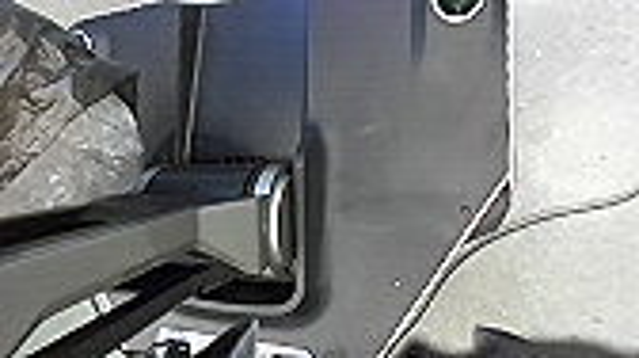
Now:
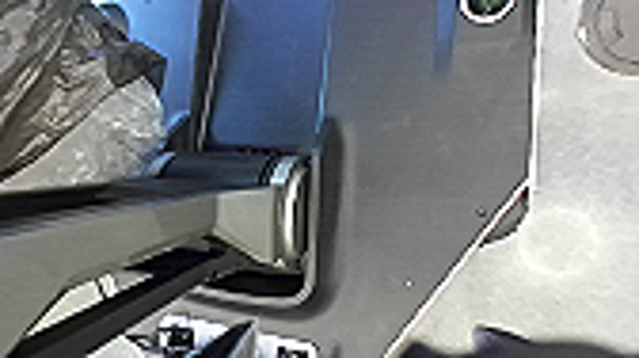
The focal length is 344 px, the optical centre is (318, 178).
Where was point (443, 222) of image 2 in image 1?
[428, 221]
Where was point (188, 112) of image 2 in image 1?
[173, 125]
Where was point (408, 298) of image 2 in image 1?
[398, 299]
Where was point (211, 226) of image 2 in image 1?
[193, 242]
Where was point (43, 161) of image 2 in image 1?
[16, 187]
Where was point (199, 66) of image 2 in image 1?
[181, 80]
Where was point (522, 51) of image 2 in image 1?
[494, 49]
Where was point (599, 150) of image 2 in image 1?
[576, 141]
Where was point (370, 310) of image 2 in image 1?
[362, 312]
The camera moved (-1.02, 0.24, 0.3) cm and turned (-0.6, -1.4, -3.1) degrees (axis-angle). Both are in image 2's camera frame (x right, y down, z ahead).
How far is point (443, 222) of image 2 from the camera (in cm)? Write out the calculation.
Match in image 1: (428, 221)
Lens distortion: small
Without the rotation = (428, 221) rotated by (0.6, 1.4, 3.1) degrees = (435, 224)
Parallax in x = 435 - 443 = -8 px, too small to triangulate
Depth: about 45.7 cm
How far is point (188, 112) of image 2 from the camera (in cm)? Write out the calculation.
Match in image 1: (173, 125)
Lens distortion: small
Without the rotation = (173, 125) rotated by (0.6, 1.4, 3.1) degrees = (186, 114)
Parallax in x = 186 - 188 = -2 px, too small to triangulate
Depth: about 49.6 cm
